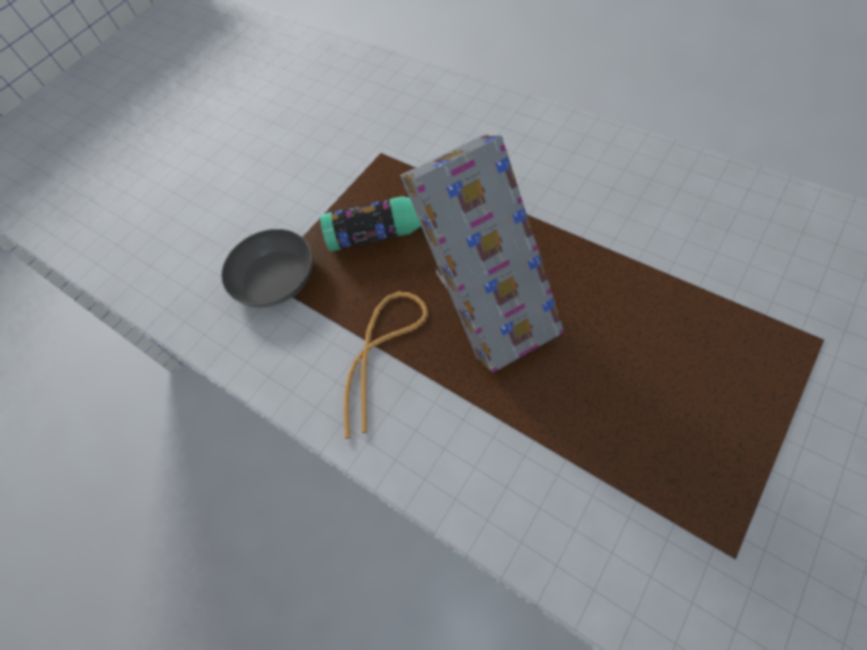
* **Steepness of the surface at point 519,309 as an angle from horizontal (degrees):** 56
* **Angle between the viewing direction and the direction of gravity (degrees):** 30
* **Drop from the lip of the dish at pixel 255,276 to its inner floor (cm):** 2.8
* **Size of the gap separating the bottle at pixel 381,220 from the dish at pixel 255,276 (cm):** 2.3
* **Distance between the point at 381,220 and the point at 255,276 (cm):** 19.8
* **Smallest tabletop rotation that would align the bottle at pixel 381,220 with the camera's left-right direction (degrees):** 11
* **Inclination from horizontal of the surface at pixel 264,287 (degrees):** 0
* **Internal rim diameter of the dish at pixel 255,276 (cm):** 12.3
